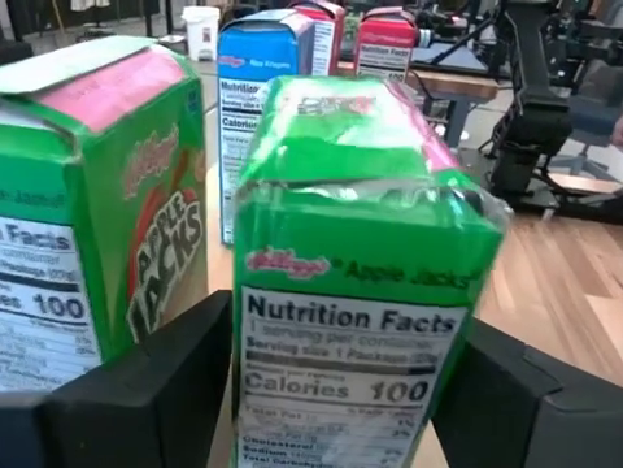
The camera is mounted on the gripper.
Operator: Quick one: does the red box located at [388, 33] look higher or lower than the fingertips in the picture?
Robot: higher
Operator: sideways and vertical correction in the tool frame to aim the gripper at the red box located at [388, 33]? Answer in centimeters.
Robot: 6.2 cm to the right and 9.0 cm up
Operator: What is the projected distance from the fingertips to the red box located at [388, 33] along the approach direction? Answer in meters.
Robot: 0.229 m
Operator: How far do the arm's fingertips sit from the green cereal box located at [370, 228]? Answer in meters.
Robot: 0.054 m
